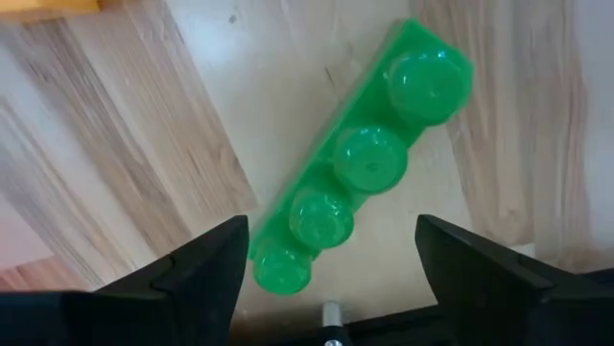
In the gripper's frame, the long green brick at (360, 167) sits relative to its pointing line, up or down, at 0.019 meters up.
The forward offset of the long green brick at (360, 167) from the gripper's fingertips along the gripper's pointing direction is 0.011 meters.
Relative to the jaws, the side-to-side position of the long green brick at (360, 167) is 0.008 meters to the right.
